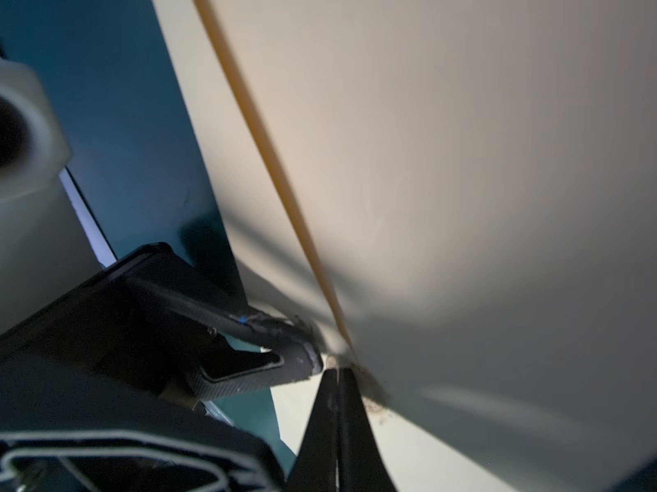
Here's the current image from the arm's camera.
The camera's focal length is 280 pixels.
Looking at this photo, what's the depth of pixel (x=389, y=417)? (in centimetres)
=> 9.4 cm
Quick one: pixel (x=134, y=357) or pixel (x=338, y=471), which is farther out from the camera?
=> pixel (x=134, y=357)
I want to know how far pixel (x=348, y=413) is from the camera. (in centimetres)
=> 7.6 cm
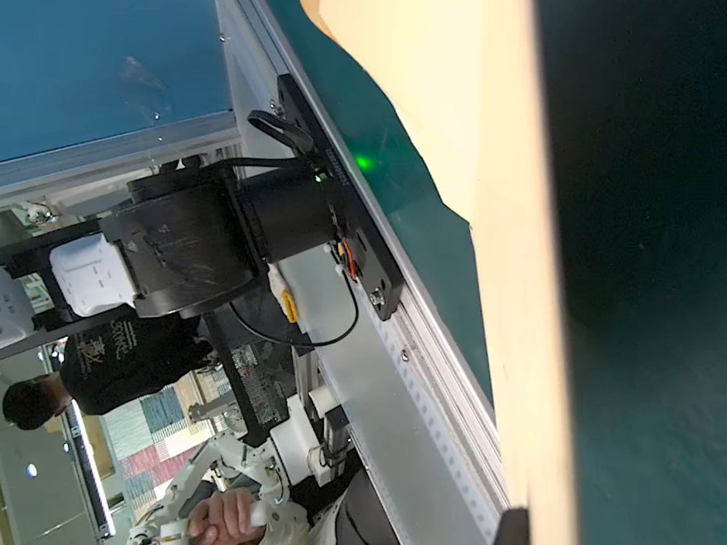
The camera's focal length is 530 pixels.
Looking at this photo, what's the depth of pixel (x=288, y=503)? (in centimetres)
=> 118.2 cm
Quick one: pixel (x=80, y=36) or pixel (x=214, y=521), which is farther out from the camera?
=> pixel (x=214, y=521)
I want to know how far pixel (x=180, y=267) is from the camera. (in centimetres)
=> 38.5 cm
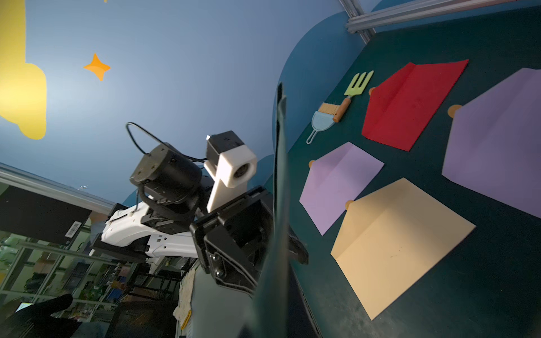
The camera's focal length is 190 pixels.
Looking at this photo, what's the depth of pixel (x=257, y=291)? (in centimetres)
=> 7.3 cm
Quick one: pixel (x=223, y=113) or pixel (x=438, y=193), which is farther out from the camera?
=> pixel (x=223, y=113)
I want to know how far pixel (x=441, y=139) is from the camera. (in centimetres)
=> 37.8 cm
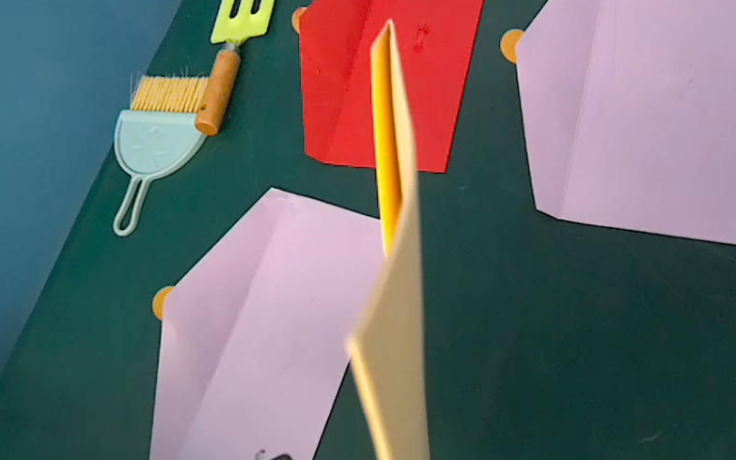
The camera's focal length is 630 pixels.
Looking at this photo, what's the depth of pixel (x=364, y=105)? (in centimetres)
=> 53.8 cm
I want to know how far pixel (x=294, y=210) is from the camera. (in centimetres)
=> 53.4 cm
